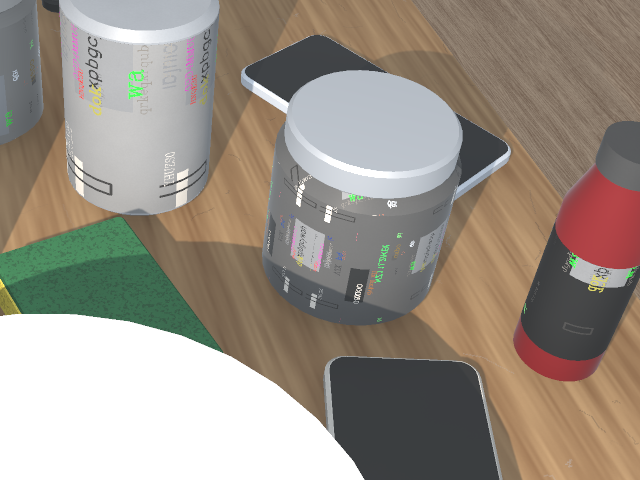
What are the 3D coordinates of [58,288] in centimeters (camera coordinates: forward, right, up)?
(45.3, -11.3, -2.1)

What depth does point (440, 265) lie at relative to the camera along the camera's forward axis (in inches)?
21.18

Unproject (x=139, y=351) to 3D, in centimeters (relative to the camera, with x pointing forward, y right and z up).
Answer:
(33.3, -5.8, -3.6)

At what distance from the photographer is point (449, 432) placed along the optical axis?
1.472 ft

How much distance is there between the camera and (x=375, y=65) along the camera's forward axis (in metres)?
0.654

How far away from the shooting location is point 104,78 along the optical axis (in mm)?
477

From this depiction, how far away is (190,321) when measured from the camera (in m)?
0.449

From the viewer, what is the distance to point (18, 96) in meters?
0.547

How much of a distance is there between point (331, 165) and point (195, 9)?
10.7 cm

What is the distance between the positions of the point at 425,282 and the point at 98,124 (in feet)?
0.567

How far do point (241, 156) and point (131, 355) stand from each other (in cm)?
26.2

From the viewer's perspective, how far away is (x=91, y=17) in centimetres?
46.6

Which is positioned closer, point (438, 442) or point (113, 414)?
point (113, 414)

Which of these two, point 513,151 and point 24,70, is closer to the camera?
point 24,70

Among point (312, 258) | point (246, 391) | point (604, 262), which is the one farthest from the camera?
point (312, 258)

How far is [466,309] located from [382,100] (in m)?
0.116

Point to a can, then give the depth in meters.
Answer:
(138, 100), 0.484 meters

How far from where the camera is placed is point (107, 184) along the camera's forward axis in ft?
1.704
